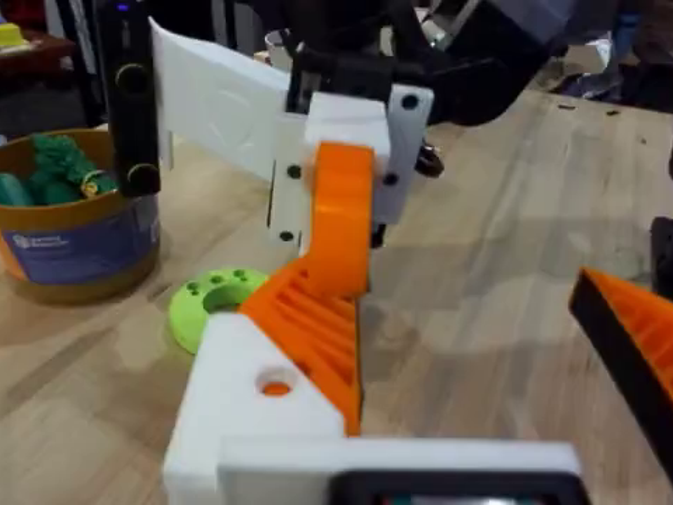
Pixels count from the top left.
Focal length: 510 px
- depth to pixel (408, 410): 34.4 cm
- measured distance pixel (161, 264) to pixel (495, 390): 30.4 cm
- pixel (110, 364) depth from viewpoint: 36.9 cm
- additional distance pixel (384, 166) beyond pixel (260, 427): 6.8 cm
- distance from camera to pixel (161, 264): 46.5 cm
